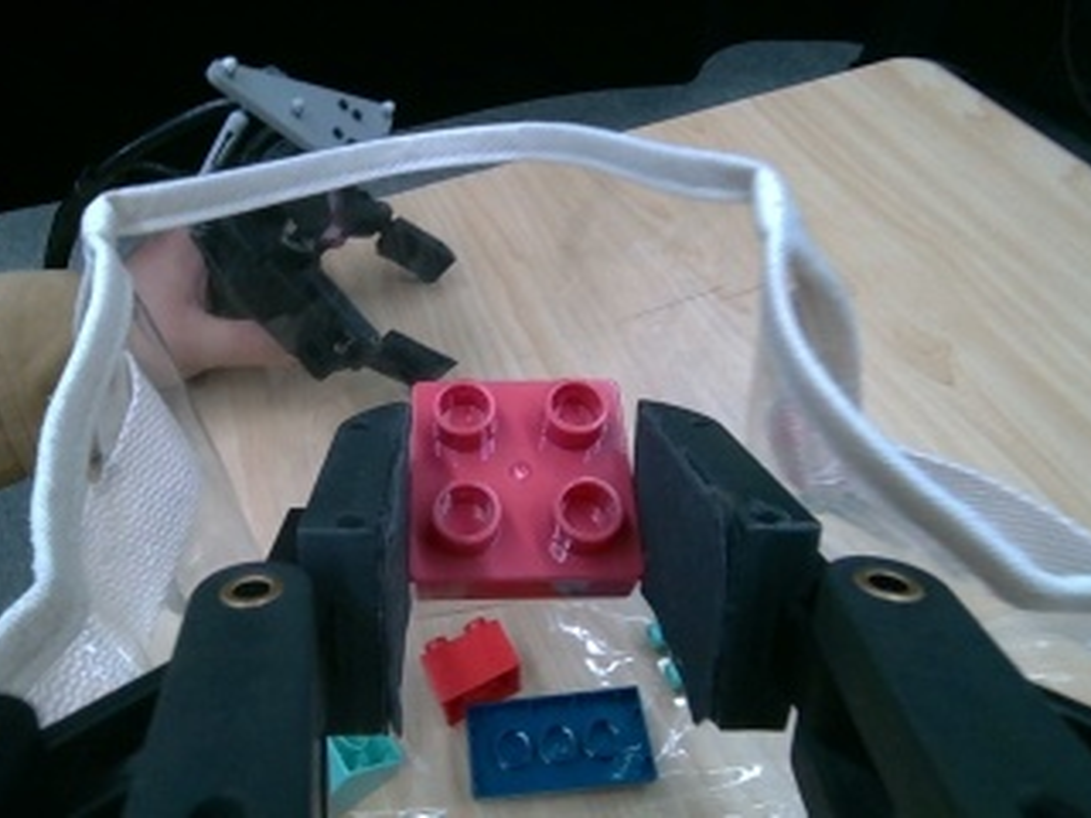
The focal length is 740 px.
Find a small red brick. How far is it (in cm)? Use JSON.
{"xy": [468, 662], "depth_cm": 26.3}
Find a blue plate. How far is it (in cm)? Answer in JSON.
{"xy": [554, 744], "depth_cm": 26.2}
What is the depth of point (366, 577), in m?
0.073
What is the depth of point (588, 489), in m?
0.104
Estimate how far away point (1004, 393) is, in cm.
34.7
